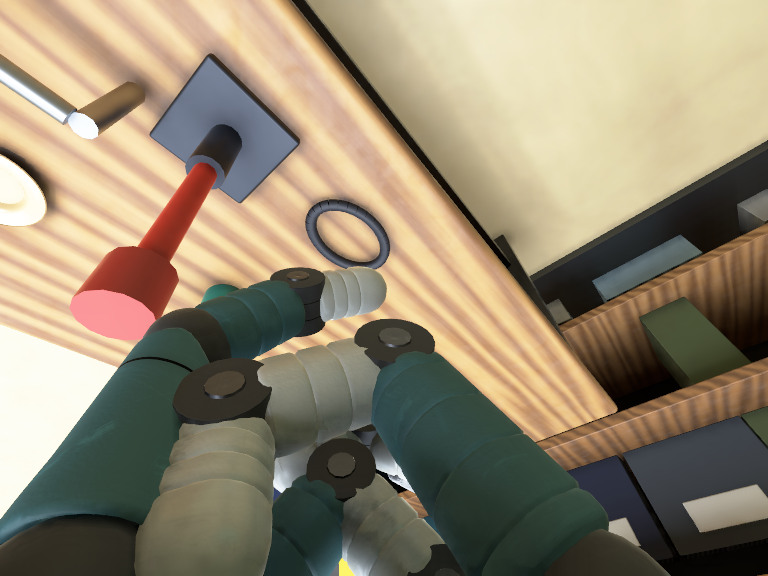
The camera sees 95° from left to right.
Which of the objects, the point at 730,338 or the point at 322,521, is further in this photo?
the point at 730,338

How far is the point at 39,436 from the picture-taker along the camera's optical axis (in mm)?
2454

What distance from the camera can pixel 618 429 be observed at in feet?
4.15

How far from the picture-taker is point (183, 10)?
337 mm

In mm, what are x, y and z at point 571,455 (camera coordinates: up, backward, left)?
(-665, -1400, -745)

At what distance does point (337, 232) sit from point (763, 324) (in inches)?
85.06

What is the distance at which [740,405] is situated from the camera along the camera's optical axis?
47.87 inches

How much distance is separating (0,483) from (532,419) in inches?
166.55

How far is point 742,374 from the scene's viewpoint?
1097mm

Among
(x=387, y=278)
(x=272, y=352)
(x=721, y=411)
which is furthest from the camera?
(x=721, y=411)

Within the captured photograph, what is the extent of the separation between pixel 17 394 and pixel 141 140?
2.68m

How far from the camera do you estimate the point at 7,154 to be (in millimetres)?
410

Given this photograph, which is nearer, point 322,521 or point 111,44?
point 322,521

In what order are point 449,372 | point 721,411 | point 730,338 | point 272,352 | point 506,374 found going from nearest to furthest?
point 449,372 < point 272,352 < point 506,374 < point 721,411 < point 730,338

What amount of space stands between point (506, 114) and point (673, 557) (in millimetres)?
1627

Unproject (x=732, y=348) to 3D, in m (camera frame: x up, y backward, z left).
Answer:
(-0.216, -1.258, -1.244)

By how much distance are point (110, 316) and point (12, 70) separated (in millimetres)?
224

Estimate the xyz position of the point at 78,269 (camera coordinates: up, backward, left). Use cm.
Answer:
(2.8, -52.7, 45.7)

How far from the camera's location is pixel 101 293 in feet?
0.64

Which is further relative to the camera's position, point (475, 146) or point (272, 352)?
point (475, 146)

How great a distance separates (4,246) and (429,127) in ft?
3.79

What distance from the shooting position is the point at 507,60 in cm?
113.9

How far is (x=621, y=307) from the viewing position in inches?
57.46
